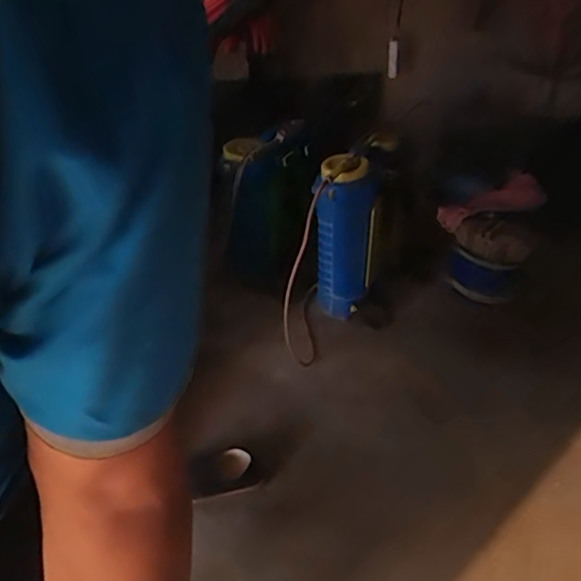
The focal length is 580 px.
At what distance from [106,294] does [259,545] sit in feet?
3.954

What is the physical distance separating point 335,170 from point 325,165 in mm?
60

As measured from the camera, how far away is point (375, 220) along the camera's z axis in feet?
5.116

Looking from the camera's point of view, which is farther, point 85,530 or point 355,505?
point 355,505

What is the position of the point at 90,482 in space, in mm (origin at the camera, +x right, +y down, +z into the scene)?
(-114, 109, 330)

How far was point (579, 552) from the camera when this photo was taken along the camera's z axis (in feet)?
4.118

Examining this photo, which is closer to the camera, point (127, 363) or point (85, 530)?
point (127, 363)

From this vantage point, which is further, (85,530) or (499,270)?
(499,270)

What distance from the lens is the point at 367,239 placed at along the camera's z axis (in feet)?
5.250

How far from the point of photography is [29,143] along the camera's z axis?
6.87 inches

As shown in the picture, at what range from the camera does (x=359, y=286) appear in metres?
1.677

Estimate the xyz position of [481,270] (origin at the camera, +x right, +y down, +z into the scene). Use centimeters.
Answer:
(59.3, -6.4, 179.6)

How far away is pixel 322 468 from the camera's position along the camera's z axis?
1.383m

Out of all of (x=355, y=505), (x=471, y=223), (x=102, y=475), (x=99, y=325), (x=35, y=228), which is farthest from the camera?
(x=471, y=223)

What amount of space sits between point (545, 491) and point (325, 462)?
52.6cm

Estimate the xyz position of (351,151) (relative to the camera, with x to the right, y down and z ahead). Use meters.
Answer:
(0.165, -0.377, 1.580)

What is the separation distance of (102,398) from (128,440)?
1.41 inches

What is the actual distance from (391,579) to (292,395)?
0.507m

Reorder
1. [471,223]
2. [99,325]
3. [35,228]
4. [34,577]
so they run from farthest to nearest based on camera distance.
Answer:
[471,223], [34,577], [99,325], [35,228]

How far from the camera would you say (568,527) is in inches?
51.06

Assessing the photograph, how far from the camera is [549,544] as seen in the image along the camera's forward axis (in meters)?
1.259

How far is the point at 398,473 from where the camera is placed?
137.8 cm

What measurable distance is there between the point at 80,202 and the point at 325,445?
130.7 cm
